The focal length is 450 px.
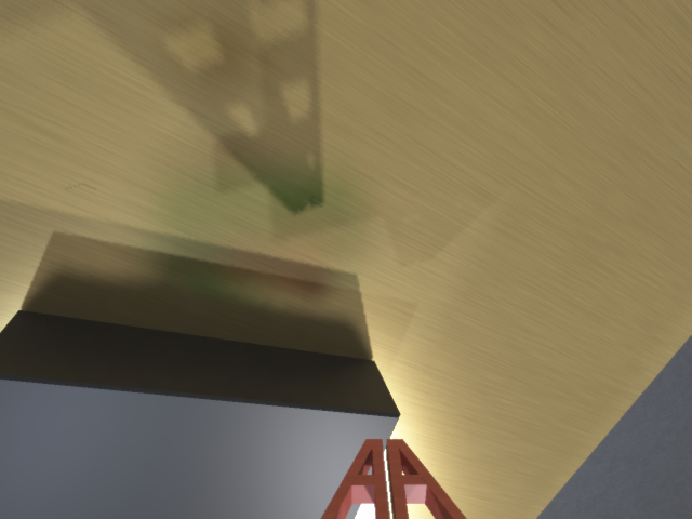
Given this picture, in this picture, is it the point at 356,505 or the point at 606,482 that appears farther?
the point at 606,482

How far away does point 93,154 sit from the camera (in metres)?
0.113

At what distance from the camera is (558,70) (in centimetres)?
13.3

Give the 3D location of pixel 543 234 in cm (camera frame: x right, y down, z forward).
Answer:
(6.8, -0.9, 15.5)

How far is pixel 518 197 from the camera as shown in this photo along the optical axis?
0.483 ft

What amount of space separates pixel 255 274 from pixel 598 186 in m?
0.118

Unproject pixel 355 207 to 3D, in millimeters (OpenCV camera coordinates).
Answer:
(3, -16, 135)

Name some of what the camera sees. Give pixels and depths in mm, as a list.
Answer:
- box (176, 423): 116 mm

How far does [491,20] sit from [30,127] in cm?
12.1

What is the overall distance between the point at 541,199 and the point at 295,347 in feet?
0.313

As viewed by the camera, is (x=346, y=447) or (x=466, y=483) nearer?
(x=346, y=447)

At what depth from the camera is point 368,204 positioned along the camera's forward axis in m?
0.136

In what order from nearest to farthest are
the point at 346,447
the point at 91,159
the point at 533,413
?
1. the point at 91,159
2. the point at 346,447
3. the point at 533,413

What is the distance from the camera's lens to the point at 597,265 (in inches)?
6.57

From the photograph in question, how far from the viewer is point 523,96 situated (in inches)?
5.27

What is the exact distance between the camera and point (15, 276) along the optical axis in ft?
0.392

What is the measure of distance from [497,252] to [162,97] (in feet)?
0.370

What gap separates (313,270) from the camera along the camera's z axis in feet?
0.459
